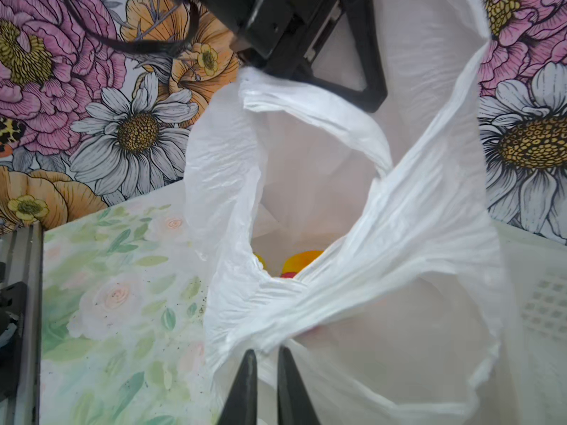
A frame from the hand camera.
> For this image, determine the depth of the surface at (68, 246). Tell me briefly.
Around 44.5 cm.
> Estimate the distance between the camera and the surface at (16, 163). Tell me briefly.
45.7 cm from the camera.
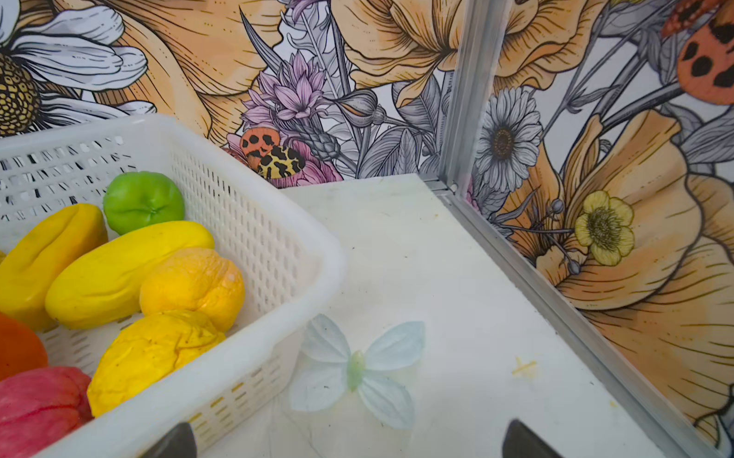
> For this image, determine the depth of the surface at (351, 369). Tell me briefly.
Around 21.7 cm.
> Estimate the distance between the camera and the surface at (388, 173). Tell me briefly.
51.2 cm from the camera.
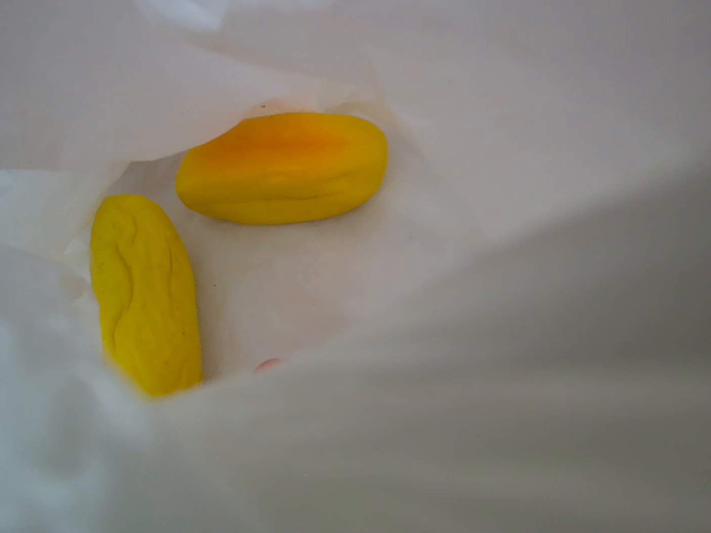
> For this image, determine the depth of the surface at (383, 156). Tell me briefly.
Around 20.6 cm.
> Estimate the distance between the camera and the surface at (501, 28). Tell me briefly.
28.2 cm from the camera.
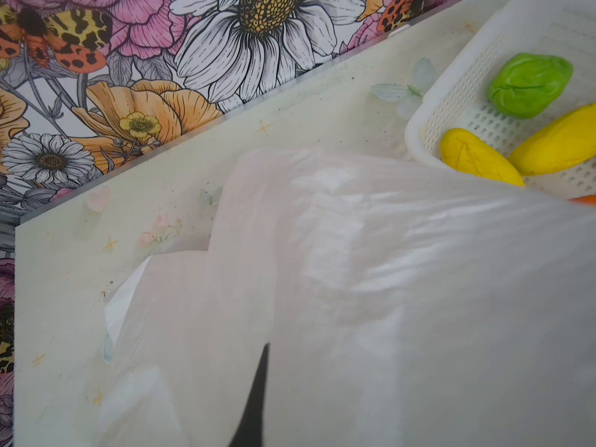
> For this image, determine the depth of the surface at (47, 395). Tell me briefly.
Around 36.6 cm.
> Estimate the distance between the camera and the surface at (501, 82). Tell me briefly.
34.2 cm from the camera.
